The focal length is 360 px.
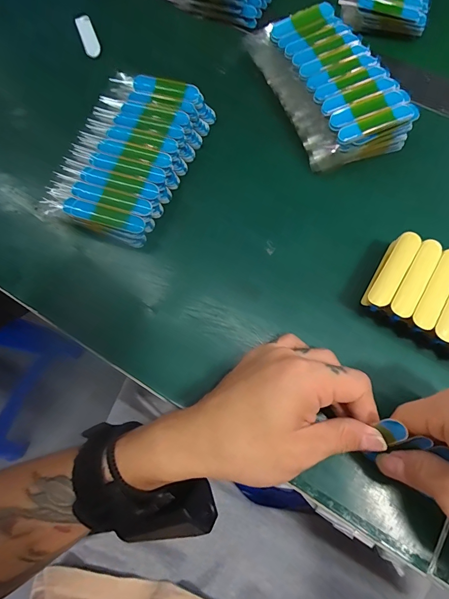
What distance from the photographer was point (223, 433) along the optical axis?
0.198 m

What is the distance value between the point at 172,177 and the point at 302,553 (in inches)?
16.92

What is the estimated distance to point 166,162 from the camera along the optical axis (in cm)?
30.1

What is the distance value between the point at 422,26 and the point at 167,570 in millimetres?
621

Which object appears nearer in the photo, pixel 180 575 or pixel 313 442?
pixel 313 442

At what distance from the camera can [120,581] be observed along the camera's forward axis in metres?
0.379

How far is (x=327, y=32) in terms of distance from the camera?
32.2 cm

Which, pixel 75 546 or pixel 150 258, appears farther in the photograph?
pixel 75 546

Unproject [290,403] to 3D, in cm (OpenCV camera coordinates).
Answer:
(3.6, 5.6, 19.3)

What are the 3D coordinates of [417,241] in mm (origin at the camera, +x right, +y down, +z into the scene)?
(138, -42, 249)

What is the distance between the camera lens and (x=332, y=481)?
23.8 cm

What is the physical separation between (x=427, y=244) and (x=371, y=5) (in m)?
0.274

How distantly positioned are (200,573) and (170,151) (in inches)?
17.06

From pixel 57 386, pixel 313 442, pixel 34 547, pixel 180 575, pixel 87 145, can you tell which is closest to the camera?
pixel 313 442

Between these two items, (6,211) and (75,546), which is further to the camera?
(75,546)

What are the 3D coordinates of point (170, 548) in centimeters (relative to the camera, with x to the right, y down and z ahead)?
(-5.9, 27.4, 40.6)

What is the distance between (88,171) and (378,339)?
0.268 metres

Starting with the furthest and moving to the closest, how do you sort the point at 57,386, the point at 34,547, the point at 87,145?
the point at 57,386 → the point at 87,145 → the point at 34,547

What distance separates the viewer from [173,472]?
0.202 metres

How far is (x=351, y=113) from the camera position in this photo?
0.945 ft

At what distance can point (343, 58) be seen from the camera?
0.310 m

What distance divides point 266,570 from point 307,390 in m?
0.326

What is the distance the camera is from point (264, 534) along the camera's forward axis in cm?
41.7
